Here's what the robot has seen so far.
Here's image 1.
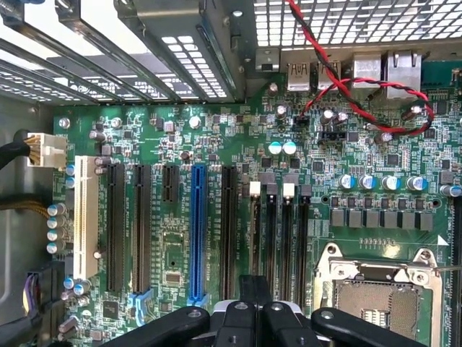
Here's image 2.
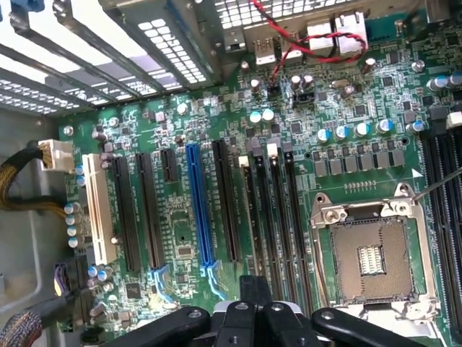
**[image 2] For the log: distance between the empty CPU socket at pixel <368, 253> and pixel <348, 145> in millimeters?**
78

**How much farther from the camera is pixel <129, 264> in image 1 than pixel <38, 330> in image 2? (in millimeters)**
43

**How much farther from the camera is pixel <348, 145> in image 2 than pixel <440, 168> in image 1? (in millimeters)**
28

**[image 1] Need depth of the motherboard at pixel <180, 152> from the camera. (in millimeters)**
199

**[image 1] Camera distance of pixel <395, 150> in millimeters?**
179

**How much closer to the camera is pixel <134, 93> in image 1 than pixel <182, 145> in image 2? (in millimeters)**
42

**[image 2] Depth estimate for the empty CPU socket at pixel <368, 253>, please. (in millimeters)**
200

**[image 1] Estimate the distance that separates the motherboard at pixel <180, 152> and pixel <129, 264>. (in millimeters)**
89

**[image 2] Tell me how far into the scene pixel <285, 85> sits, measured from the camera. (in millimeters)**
209

